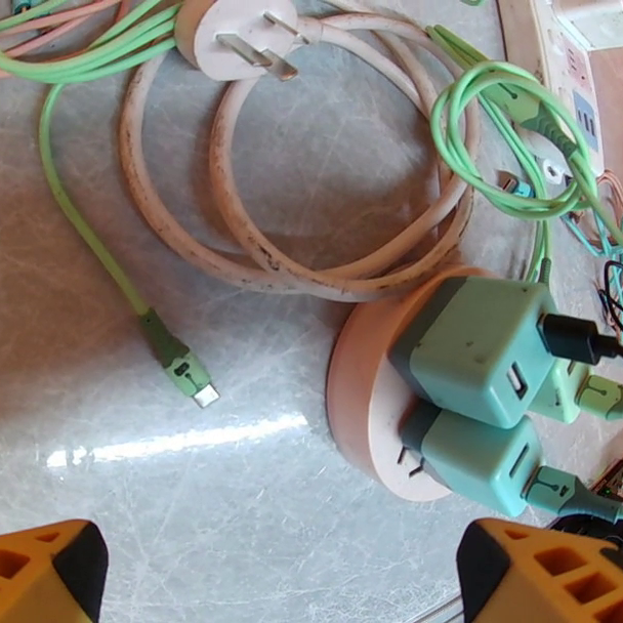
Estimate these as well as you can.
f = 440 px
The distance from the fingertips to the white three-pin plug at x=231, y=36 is 13.2 centimetres.
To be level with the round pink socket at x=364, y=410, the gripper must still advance 5.7 centimetres.
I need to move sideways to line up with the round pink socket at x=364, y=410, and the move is 2.8 centimetres to the right.
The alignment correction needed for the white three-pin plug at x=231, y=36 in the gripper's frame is 1.5 centimetres to the left and 11.2 centimetres up.
